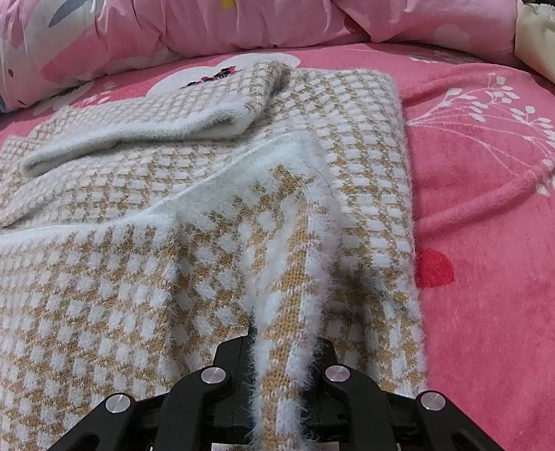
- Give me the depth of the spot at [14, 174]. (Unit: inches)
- 9.4 in.
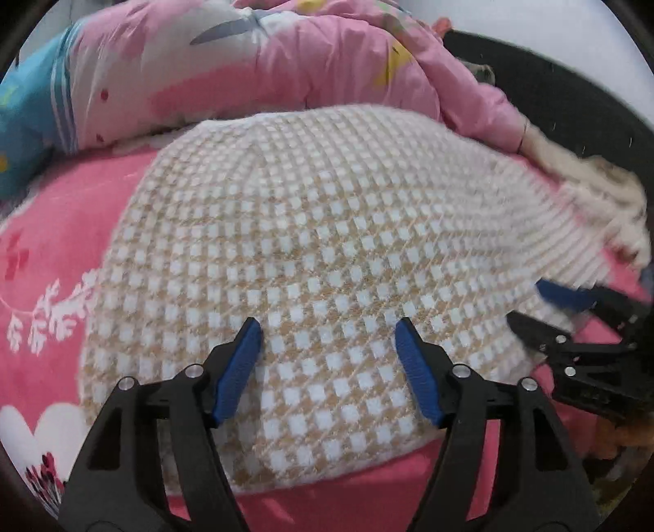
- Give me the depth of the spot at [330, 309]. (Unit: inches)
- 4.6 in.
